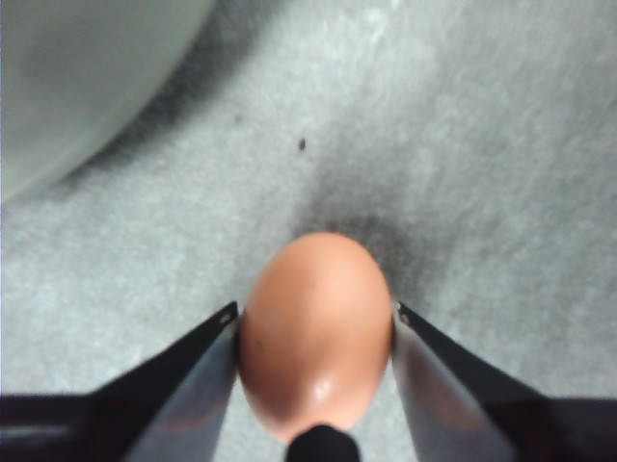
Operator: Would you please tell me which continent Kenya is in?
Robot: Africa
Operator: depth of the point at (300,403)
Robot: 102 millimetres.
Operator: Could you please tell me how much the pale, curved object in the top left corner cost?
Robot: Sorry, the photo can't show that.
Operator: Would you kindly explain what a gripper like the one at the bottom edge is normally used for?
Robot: It is normally used for grasping and holding things.
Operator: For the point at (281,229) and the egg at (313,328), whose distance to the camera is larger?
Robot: The point at (281,229).
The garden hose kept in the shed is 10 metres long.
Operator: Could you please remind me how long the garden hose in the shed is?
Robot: 10 metres
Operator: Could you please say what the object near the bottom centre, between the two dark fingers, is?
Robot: A brown egg
